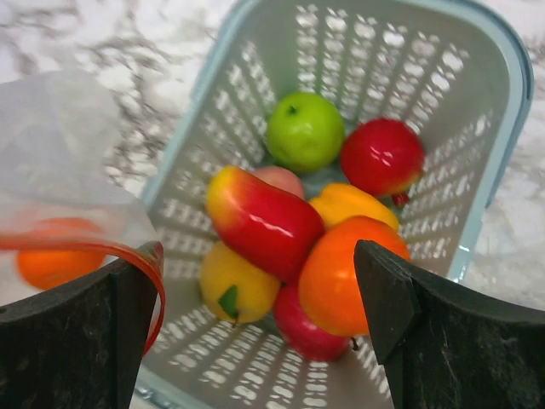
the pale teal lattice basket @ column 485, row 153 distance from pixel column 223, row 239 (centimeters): 19.1
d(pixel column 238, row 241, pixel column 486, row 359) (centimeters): 21.2
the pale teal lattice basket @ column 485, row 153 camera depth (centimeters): 19.6
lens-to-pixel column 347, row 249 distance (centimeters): 21.7
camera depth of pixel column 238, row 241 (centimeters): 26.2
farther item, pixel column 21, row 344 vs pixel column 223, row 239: pixel column 223, row 239
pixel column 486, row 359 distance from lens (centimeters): 6.0
